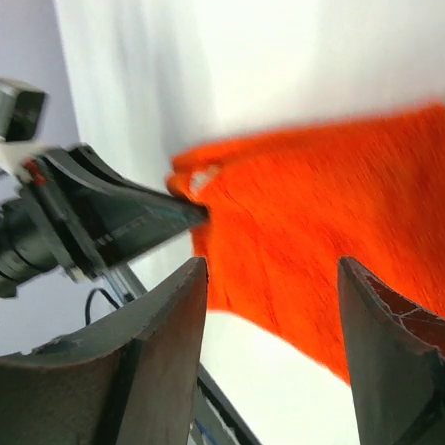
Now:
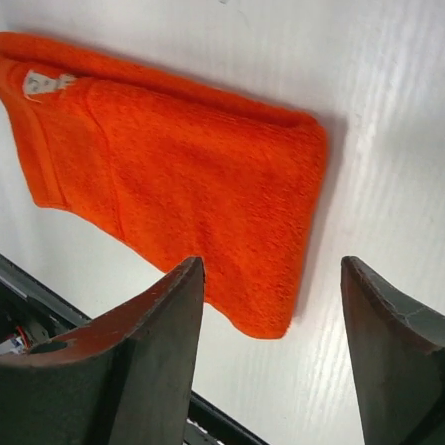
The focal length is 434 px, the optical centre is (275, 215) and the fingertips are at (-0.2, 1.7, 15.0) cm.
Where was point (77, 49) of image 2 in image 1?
[224, 143]
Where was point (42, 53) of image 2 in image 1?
[201, 158]
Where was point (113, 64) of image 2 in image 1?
[249, 142]
